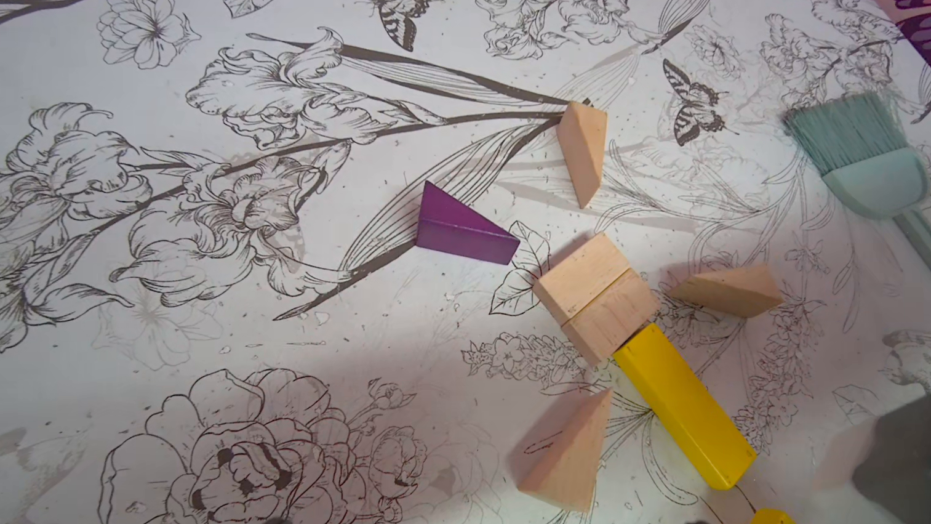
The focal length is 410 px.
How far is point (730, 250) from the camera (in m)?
0.310
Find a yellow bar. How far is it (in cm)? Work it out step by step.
Location: (692, 415)
Edges: (664, 425), (707, 392)
Apparent span = sqrt((707 - 664)**2 + (425 - 392)**2) = 54 px
Actual span ~ 3.2 cm
Distance from the camera = focal length * actual span / apparent span = 410 * 3.2 / 54 = 24.3 cm
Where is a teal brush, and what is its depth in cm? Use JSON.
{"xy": [848, 136], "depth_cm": 37.7}
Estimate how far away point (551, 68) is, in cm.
33.6
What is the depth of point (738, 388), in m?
0.269
